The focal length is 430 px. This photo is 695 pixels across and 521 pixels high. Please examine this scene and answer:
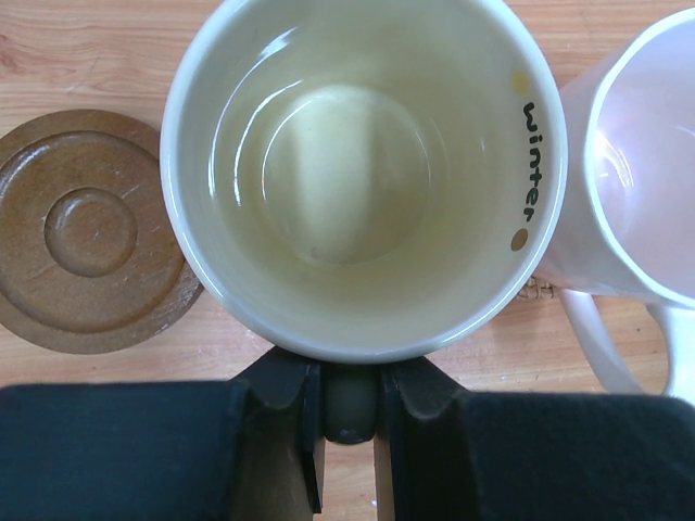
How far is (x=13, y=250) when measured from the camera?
187 millimetres

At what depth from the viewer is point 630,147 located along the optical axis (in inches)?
7.41

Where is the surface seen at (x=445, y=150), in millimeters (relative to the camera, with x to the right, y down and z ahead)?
(28, -35, 131)

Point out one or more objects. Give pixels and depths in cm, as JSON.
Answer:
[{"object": "whitish pale green ceramic mug", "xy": [358, 163], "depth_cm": 14.0}, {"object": "pale pink mug", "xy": [641, 174], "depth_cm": 19.1}]

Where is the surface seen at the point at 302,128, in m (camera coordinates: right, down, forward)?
(-0.017, -0.044, 0.136)

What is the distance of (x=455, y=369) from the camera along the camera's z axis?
0.211 meters

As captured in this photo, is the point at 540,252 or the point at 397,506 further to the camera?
the point at 540,252

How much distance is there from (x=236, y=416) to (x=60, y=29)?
0.237 metres

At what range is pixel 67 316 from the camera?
0.619ft

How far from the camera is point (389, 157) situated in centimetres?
14.1

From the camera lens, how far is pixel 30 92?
0.195 m

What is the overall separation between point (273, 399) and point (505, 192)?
0.076 m

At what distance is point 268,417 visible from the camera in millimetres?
43

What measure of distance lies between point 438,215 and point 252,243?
0.059m

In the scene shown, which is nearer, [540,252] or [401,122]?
[540,252]

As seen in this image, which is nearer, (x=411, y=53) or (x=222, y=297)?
(x=222, y=297)

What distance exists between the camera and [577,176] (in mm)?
120

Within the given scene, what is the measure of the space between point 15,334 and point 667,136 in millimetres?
285
